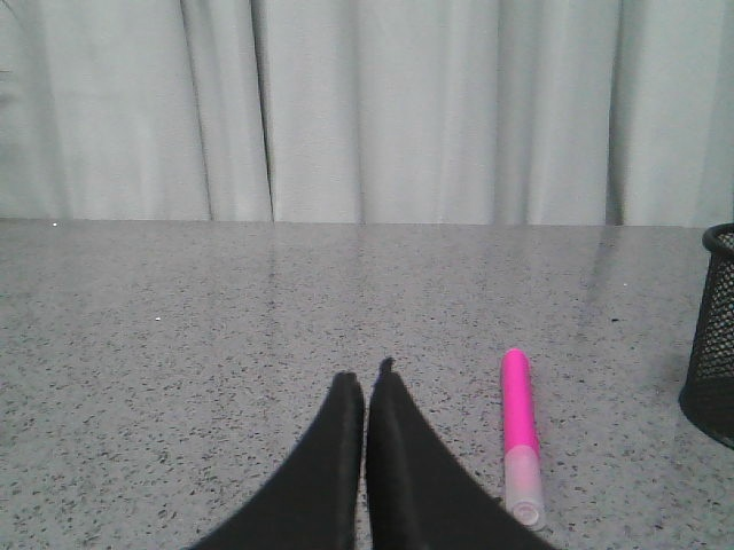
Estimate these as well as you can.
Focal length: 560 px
Depth of point (654, 40) from the viewer?
=> roughly 62.4 cm
Distance from camera to point (48, 352): does it exceed 10 cm? Reply YES or NO.
=> YES
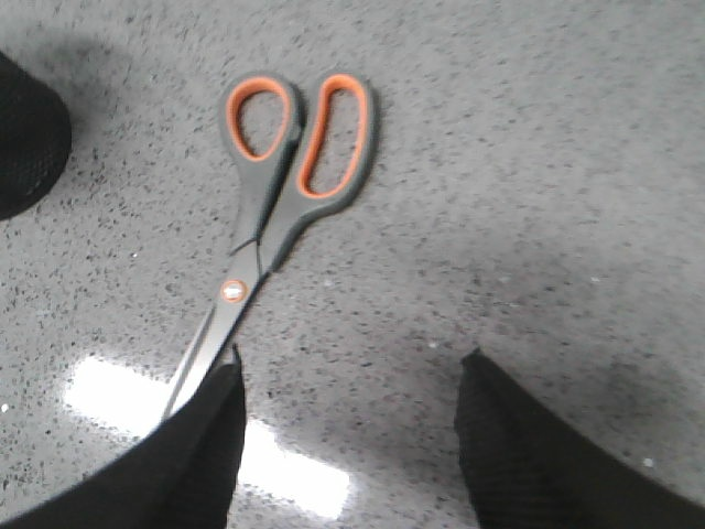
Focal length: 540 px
Depth of point (684, 51) from the viewer?
=> roughly 27.0 cm
Distance from camera to point (156, 185): does it exceed 40 cm? Reply YES or NO.
=> NO
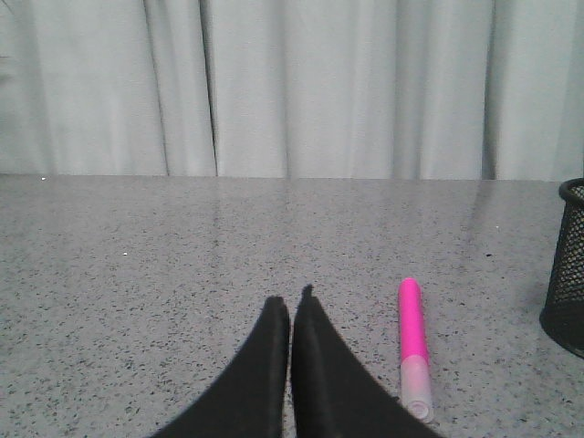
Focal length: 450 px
Depth of point (23, 195) from the viewer?
=> roughly 55.8 cm
Distance from camera to point (558, 357): does it exceed 20 cm? Reply YES or NO.
=> YES
